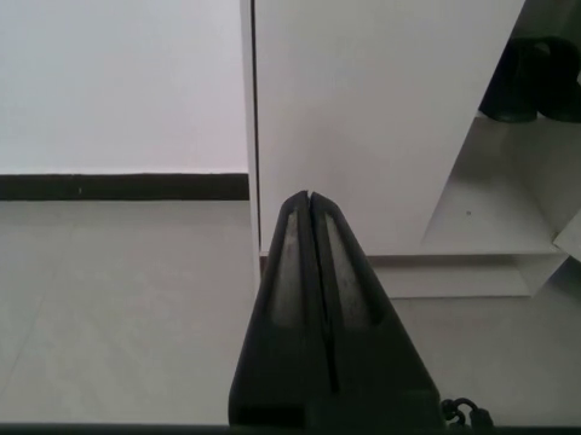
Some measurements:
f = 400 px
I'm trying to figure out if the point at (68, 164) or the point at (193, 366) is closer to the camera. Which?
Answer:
The point at (193, 366).
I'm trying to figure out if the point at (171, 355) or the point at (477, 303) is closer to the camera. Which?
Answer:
The point at (171, 355).
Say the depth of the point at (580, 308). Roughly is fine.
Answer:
797mm.
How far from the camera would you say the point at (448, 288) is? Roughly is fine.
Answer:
790mm.
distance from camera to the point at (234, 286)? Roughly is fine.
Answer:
794mm.
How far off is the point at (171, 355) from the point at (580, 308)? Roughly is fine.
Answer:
800mm.
